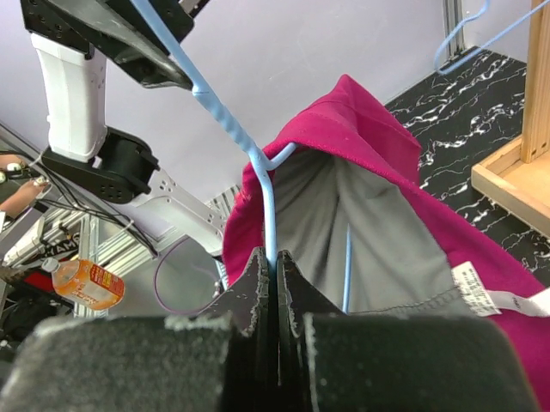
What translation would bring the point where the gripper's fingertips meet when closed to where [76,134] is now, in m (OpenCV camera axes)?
(-0.252, -0.114, 0.269)

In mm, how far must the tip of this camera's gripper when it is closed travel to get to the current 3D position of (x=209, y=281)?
695

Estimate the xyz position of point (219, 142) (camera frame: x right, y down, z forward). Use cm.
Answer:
(-15.4, -17.4, 87.8)

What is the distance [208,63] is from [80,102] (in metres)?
0.416

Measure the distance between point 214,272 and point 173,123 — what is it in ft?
1.223

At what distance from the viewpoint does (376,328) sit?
0.033 m

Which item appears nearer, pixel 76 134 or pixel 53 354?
pixel 53 354

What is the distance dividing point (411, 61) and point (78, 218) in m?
1.271

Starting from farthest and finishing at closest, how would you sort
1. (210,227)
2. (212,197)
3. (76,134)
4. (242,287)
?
(212,197), (210,227), (76,134), (242,287)

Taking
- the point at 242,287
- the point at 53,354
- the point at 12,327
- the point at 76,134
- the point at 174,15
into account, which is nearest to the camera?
the point at 53,354

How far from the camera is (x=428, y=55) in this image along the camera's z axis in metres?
0.927

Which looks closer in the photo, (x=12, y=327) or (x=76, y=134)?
(x=76, y=134)

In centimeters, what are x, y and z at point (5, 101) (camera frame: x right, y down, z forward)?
(-52.6, -20.9, 64.2)

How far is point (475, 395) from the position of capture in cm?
2.9

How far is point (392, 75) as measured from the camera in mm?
925

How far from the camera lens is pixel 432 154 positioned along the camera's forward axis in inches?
29.15

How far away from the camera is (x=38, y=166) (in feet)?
2.338

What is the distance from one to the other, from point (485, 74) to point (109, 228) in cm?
120.6

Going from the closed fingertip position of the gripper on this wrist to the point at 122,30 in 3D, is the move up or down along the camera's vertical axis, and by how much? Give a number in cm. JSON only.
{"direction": "up", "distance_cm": 13.2}

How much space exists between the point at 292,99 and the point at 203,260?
47.1 centimetres

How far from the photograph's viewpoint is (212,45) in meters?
0.719

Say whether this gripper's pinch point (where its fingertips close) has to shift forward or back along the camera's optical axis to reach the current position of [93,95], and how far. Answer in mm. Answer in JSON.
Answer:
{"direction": "forward", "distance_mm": 231}

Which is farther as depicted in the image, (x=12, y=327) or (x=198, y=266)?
(x=12, y=327)

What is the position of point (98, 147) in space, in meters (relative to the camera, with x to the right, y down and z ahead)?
(-0.246, -0.086, 0.456)

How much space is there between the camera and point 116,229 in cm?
113.2

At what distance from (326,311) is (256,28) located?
77.7cm

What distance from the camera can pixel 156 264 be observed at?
926 millimetres
